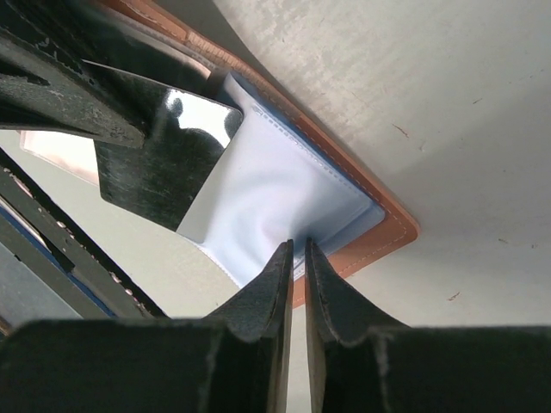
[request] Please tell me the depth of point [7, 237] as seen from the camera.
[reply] 32.8cm, roughly.
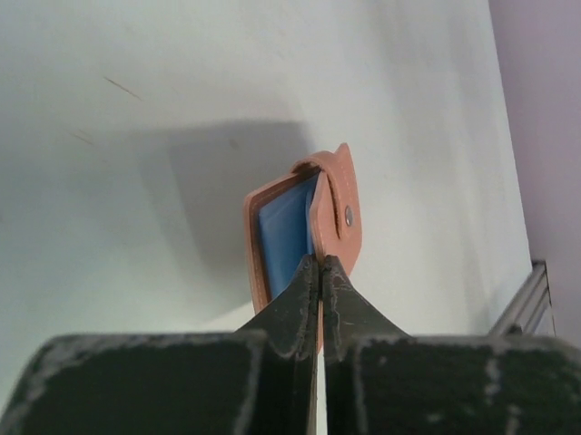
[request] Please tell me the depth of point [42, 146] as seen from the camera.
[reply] 14.9cm, roughly.
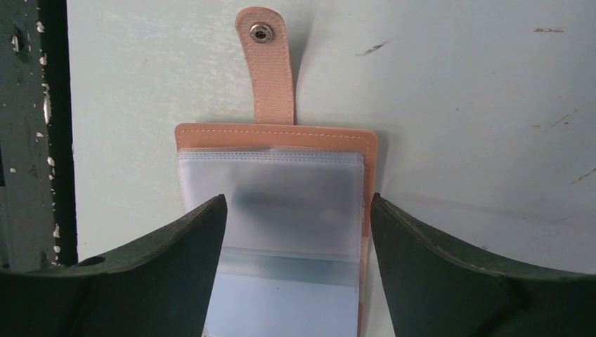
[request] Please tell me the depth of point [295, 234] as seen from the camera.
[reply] 16.0cm, roughly.
